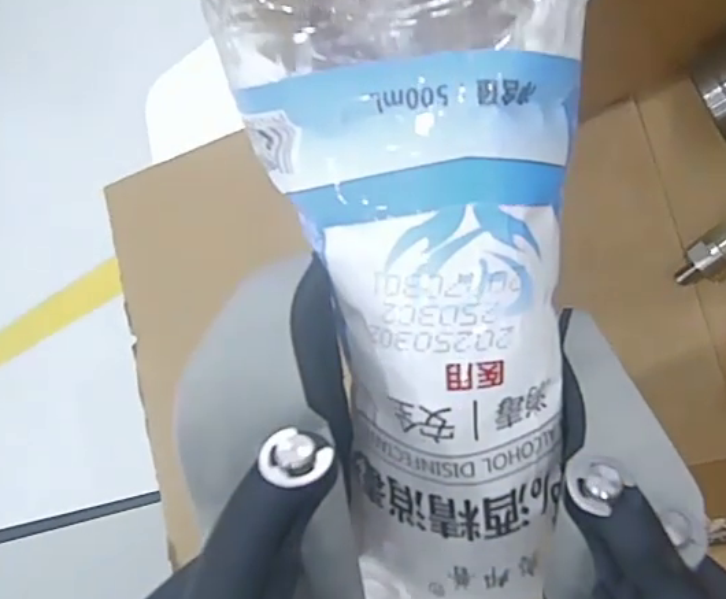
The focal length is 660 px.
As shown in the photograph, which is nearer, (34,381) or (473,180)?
(473,180)

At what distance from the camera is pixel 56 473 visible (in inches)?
76.75

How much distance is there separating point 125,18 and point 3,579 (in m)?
1.474

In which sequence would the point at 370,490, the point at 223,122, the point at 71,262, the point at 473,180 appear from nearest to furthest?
the point at 473,180, the point at 370,490, the point at 223,122, the point at 71,262

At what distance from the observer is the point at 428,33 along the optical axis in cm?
8.4

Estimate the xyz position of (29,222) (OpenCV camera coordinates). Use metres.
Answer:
(-0.956, -0.219, 2.043)

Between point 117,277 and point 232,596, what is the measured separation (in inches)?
71.53

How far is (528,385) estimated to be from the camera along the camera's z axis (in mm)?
94

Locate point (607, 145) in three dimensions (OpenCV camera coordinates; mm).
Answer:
(149, -95, 388)

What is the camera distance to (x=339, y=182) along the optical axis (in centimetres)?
9.2

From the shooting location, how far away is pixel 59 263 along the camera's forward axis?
1943 millimetres

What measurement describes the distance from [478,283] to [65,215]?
2029mm

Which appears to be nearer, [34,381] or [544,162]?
[544,162]

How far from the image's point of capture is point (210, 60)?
632mm

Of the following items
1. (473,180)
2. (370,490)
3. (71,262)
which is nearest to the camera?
(473,180)

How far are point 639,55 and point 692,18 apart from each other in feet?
0.106

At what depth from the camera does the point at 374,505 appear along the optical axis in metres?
0.107

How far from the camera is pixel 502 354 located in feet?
0.302

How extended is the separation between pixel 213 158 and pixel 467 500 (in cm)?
28.2

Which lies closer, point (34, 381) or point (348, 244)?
point (348, 244)

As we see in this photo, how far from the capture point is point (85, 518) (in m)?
0.858

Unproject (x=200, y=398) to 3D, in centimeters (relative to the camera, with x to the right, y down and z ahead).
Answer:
(-2.4, 1.5, 10.3)
